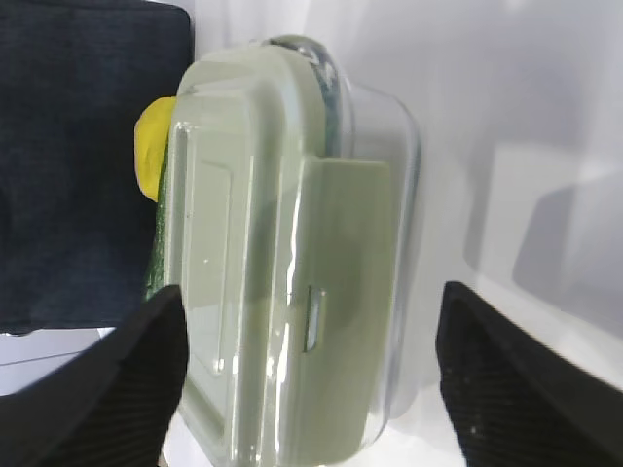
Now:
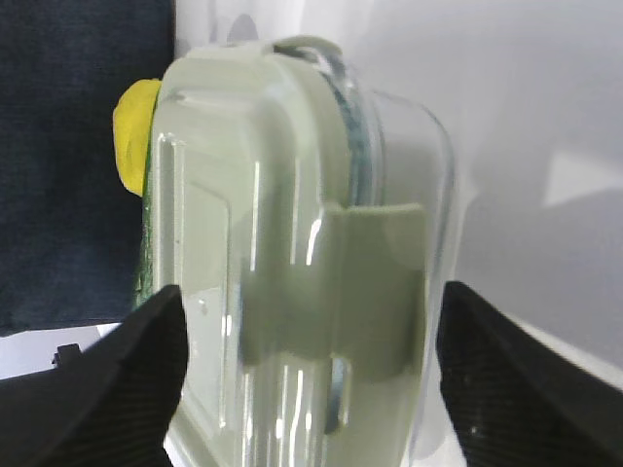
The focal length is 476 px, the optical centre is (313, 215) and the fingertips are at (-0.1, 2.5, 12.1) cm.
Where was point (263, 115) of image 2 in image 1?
[259, 91]
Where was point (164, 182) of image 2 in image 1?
[178, 164]
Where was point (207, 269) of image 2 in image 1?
[211, 233]
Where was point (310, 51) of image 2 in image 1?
[301, 46]
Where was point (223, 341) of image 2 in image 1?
[222, 291]
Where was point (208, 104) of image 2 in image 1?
[217, 91]
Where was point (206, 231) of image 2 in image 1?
[212, 200]
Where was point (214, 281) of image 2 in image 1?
[217, 242]
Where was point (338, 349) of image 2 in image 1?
[316, 281]
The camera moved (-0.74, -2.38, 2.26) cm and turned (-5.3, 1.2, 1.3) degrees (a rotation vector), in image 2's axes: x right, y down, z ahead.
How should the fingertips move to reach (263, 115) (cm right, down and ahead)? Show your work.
Same point in image 1: (259, 91)
Lens distortion: small
Without the rotation = (259, 91) rotated by (5.3, -1.2, -1.3) degrees = (244, 44)
Shift in y = 44 − 115 = -71 px
Pixels from centre = 44 − 215 = -171 px
Depth = (focal length × move down − pixels from centre × move ahead) ÷ shift = (476 × (-2.38) − (-171) × 2.26) ÷ (-71) = (-1132.88 − (-386.46)) ÷ (-71) = -746.42 ÷ (-71) = 10.5 cm
Right of the camera = (x − centre x) × depth ÷ focal length = (263 − 313) × 10.5 ÷ 476 = -1.1 cm
Down from the camera = (y − centre y) × depth ÷ focal length = (115 − 215) × 10.5 ÷ 476 = -2.2 cm
From the fingertips = (right, down, depth) − fingertips = (-1.1, -2.2, 10.5) − (-0.1, 2.5, 12.1) = (-1.0, -4.7, -1.6) cm
Between the fingers? no
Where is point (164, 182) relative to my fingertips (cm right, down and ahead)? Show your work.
Same point in image 1: (178, 164)
Lens distortion: small
Without the rotation = (178, 164) rotated by (5.3, -1.2, -1.3) degrees = (164, 122)
Shift in y = 122 − 182 = -60 px
Pixels from centre = 122 − 215 = -93 px
Depth = (focal length × move down − pixels from centre × move ahead) ÷ shift = (476 × (-2.38) − (-93) × 2.26) ÷ (-60) = (-1132.88 − (-210.18)) ÷ (-60) = -922.7 ÷ (-60) = 15.4 cm
Right of the camera = (x − centre x) × depth ÷ focal length = (164 − 313) × 15.4 ÷ 476 = -4.8 cm
Down from the camera = (y − centre y) × depth ÷ focal length = (182 − 215) × 15.4 ÷ 476 = -1.1 cm
From the fingertips = (right, down, depth) − fingertips = (-4.8, -1.1, 15.4) − (-0.1, 2.5, 12.1) = (-4.7, -3.6, 3.3) cm
Between the fingers? no
